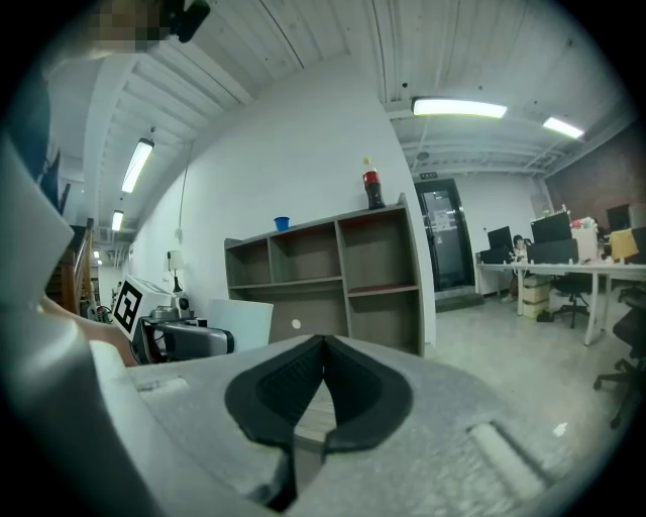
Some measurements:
Operator: closest to cam between the spot at (316, 381) and the spot at (396, 161)?
Robot: the spot at (316, 381)
Operator: Is the separation between the spot at (435, 286) and the camera under 1.8 m? Reply YES or NO.
Robot: NO
Operator: Measure the spot at (316, 381) to the spot at (435, 286), straight line. In meters, please.
Robot: 3.605 m
Operator: camera to the spot at (384, 264) longer than camera to the spot at (441, 213)? Reply YES or NO.
Robot: NO
Operator: Find the depth of the spot at (448, 171). In meters, please.
Robot: 2.357 m
Operator: What distance separates the spot at (384, 264) from the spot at (396, 161) in meters?
Robot: 0.483 m
Operator: Is distance camera to the spot at (222, 145) smaller than 0.6 m? Reply YES or NO.
Robot: NO
